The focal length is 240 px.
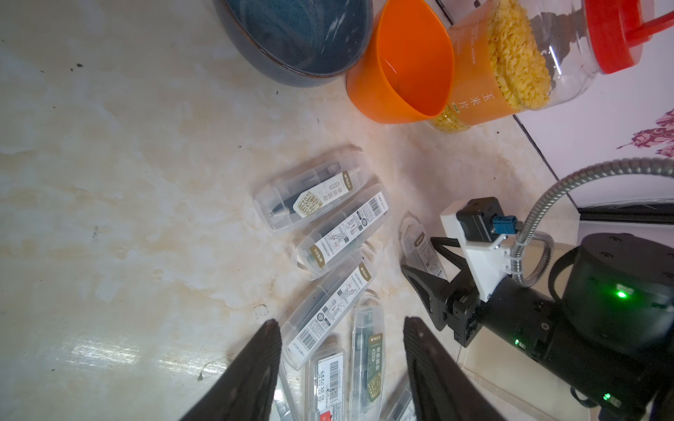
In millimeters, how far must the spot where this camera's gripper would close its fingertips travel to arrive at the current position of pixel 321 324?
166

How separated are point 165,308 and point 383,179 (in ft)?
0.85

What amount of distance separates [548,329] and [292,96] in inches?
12.38

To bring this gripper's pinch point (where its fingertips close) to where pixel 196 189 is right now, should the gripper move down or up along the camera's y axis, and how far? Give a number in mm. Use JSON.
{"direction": "up", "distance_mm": 61}

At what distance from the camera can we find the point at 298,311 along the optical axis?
24.1cm

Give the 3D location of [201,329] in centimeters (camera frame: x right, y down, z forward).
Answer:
(-12.0, 10.4, 20.5)

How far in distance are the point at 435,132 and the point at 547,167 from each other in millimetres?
426

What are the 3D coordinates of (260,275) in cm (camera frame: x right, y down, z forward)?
(-7.7, 6.8, 23.1)

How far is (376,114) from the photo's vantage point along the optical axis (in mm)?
277

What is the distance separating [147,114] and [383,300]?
1.012ft

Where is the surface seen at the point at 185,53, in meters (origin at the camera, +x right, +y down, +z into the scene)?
(-0.132, -0.119, 0.201)

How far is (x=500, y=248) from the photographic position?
0.22 m

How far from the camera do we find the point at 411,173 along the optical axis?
1.117ft

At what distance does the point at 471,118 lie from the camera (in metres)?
0.32

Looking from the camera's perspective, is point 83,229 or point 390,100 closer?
point 83,229

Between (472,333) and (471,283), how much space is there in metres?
0.05

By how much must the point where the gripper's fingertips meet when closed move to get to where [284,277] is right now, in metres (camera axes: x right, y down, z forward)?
(-0.057, 0.022, 0.148)

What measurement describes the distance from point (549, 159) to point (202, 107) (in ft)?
2.56

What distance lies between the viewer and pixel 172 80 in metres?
0.20

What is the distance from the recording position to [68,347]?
0.17 meters

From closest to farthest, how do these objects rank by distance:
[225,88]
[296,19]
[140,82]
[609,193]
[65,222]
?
1. [65,222]
2. [140,82]
3. [225,88]
4. [296,19]
5. [609,193]

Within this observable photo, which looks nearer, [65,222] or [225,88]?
[65,222]

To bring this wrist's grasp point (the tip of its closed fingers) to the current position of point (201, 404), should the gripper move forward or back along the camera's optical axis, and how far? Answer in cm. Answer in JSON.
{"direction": "back", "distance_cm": 3.6}

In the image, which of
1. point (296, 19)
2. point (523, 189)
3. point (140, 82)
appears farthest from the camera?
point (523, 189)

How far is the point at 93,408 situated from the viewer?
6.72 inches

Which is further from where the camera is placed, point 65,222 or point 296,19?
point 296,19

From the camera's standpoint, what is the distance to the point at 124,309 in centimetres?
18.0
